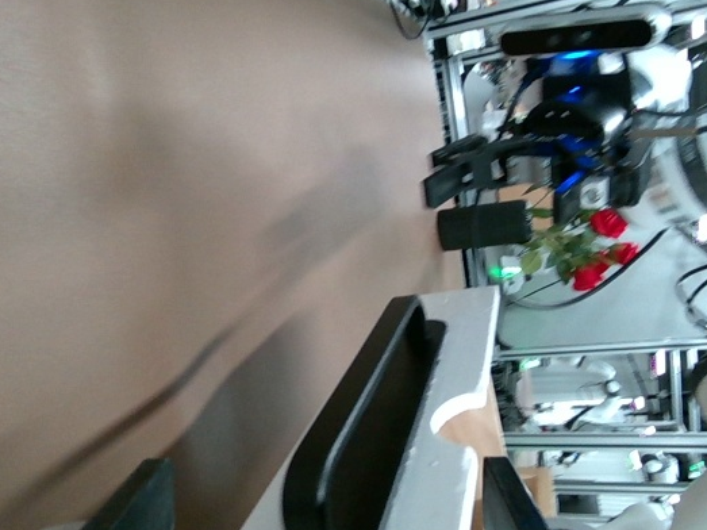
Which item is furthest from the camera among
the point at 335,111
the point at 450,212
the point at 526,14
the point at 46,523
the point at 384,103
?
the point at 526,14

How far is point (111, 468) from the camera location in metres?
0.267

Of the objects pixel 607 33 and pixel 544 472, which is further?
pixel 544 472

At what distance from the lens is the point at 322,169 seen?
576mm

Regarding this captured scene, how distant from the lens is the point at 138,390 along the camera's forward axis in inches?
11.41

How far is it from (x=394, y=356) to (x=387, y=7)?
86.4 centimetres

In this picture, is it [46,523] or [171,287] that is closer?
[46,523]

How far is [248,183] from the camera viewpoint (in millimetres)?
424

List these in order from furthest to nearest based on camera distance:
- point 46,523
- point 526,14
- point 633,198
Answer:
point 526,14 > point 633,198 > point 46,523

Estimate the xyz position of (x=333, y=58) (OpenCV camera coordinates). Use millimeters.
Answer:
(-25, -253, 645)

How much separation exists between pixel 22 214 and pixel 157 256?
8.9 cm

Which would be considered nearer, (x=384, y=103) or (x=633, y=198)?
(x=633, y=198)

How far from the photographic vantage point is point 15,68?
23.9 centimetres

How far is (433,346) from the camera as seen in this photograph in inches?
10.84

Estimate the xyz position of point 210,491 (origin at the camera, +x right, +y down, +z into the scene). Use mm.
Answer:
(-93, 148, 340)

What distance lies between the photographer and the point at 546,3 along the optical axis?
123.3 cm

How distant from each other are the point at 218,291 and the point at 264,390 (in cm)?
9.6

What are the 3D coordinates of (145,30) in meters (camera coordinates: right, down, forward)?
(-0.128, -0.144, 0.323)

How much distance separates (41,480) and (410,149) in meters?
0.880

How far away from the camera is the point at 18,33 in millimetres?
241

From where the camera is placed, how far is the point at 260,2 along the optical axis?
1.555ft

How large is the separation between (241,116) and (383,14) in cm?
61.0

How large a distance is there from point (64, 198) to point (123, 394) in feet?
0.347
